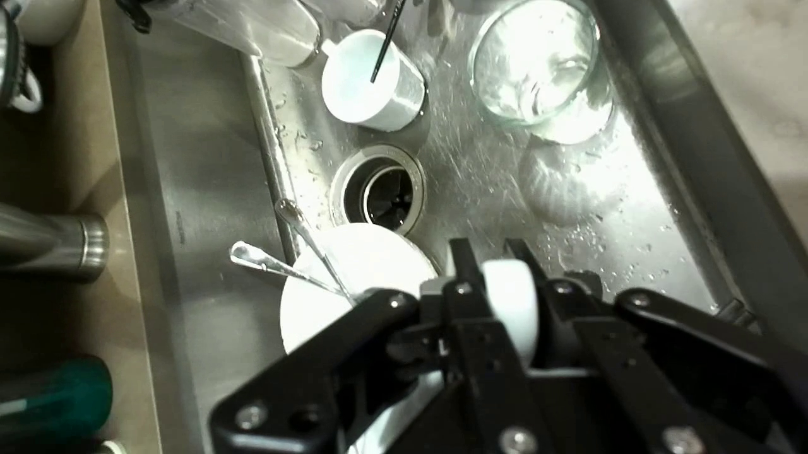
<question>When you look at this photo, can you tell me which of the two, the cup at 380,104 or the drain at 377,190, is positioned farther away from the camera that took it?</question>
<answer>the drain</answer>
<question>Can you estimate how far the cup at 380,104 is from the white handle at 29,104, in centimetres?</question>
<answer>33.6 centimetres</answer>
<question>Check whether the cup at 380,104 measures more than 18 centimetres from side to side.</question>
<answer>nope</answer>
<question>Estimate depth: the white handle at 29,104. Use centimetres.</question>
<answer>44.2 centimetres</answer>
